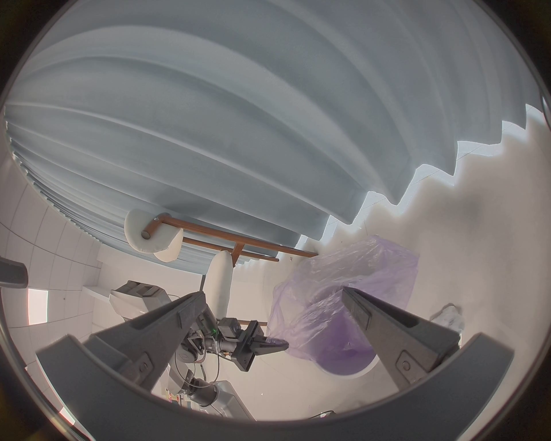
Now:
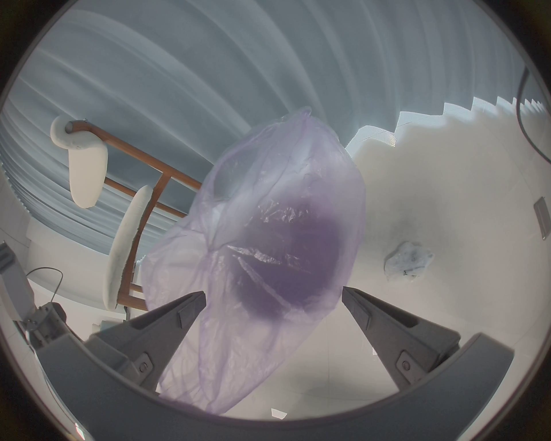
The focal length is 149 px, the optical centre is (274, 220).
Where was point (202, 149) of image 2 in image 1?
[266, 215]
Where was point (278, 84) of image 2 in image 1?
[329, 150]
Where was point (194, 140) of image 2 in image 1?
[258, 209]
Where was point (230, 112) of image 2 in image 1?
[288, 189]
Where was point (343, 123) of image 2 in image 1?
[400, 175]
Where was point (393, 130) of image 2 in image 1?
[452, 170]
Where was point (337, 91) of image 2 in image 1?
[392, 147]
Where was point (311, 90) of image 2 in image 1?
[366, 161]
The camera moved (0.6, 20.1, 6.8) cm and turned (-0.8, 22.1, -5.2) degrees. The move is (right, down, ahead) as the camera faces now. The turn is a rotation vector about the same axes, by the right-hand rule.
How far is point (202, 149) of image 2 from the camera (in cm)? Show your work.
In image 1: (266, 215)
Lens distortion: too large to triangulate
Estimated depth ≈ 44.5 cm
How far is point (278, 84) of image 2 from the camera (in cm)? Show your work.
In image 1: (329, 150)
Lens distortion: too large to triangulate
Estimated depth ≈ 33.7 cm
